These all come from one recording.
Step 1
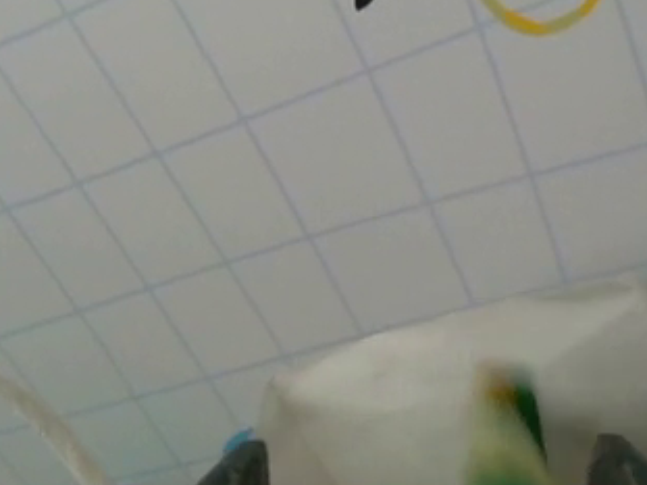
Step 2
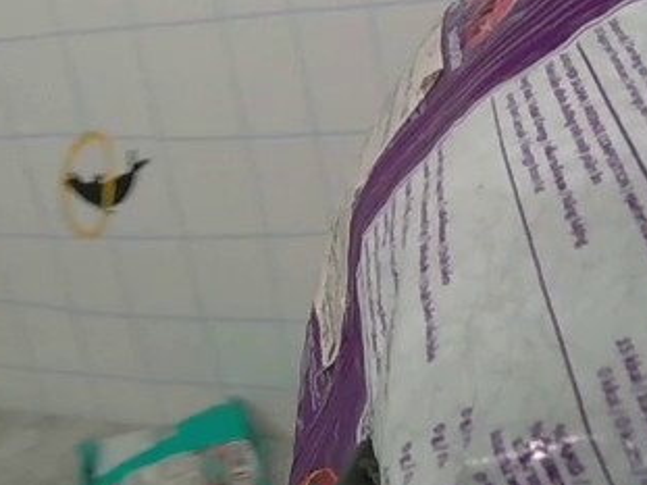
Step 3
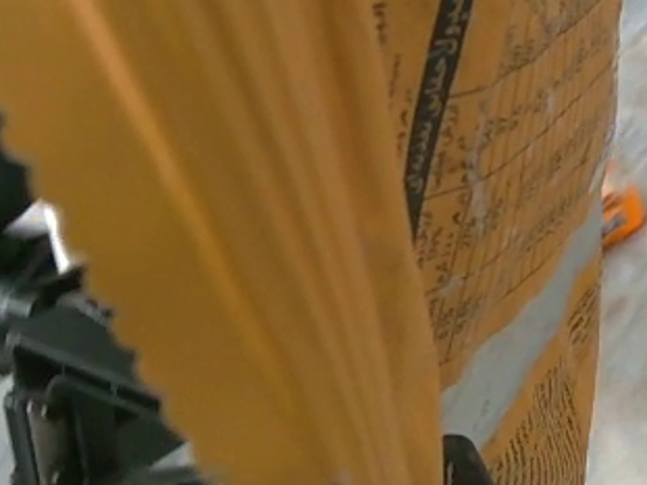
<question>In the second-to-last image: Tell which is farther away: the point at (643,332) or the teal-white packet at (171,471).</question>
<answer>The teal-white packet at (171,471)</answer>
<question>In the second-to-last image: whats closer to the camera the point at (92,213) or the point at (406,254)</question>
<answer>The point at (406,254)</answer>
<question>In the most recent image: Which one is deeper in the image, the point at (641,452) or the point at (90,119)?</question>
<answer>The point at (641,452)</answer>
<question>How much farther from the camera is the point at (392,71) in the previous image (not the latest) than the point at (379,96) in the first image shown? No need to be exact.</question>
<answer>0.14 m</answer>
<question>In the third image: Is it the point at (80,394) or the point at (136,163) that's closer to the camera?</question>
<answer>The point at (136,163)</answer>
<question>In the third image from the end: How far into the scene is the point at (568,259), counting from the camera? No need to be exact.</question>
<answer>Roughly 0.47 m</answer>
